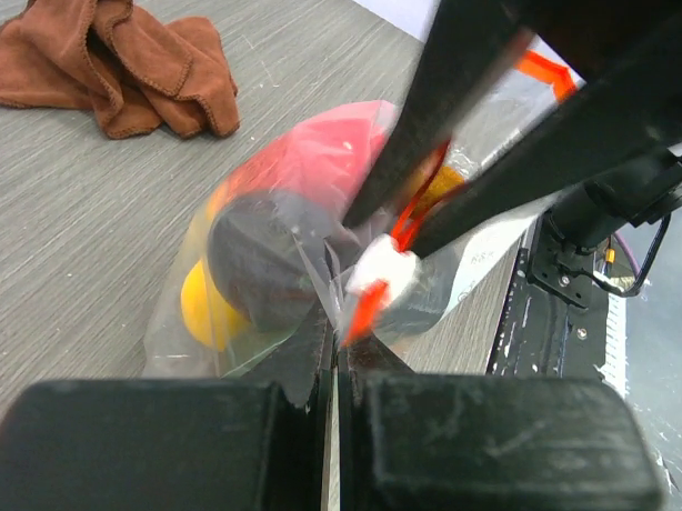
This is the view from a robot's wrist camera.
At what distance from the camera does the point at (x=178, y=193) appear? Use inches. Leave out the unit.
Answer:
14.3
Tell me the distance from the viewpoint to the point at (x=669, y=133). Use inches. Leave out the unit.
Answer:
2.8
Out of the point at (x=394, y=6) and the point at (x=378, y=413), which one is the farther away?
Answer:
point at (x=394, y=6)
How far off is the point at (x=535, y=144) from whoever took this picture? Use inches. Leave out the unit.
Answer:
3.3
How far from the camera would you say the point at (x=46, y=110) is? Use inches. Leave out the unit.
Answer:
14.4
